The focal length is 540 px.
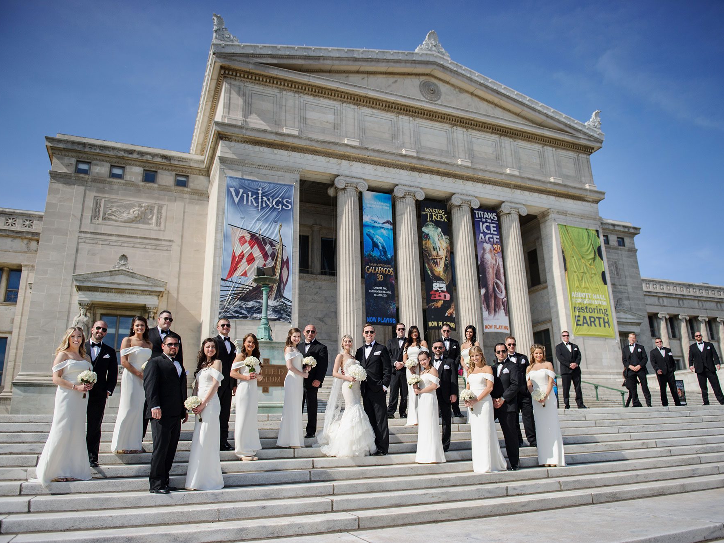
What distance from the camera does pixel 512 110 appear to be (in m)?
27.9

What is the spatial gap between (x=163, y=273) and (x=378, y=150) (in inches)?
424

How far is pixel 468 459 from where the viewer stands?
9333 mm

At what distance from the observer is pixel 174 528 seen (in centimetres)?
582

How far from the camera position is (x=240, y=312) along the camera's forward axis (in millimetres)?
20009

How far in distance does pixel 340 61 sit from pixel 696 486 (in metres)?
21.4

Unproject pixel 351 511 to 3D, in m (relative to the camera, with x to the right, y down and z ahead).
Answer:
(-0.13, 3.00, 6.70)

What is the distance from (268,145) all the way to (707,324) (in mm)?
35784

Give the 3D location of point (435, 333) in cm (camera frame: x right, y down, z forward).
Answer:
(320, 268, 2328)

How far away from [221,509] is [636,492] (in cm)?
598

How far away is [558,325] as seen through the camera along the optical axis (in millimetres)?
25781

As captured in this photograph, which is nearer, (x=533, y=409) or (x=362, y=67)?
(x=533, y=409)

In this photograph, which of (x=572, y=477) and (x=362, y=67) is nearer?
(x=572, y=477)

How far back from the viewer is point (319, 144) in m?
23.2

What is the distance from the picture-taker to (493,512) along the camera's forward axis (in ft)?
22.5

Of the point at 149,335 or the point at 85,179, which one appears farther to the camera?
the point at 85,179

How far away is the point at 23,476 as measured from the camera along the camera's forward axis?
23.5 ft

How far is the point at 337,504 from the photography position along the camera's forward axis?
22.1 feet

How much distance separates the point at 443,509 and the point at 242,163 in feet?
58.7

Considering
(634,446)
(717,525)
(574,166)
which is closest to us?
(717,525)

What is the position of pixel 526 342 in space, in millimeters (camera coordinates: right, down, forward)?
(7457, 3232, 24172)

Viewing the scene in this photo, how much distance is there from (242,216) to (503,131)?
14436 mm

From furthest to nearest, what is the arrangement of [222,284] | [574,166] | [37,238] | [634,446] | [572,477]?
[574,166]
[37,238]
[222,284]
[634,446]
[572,477]
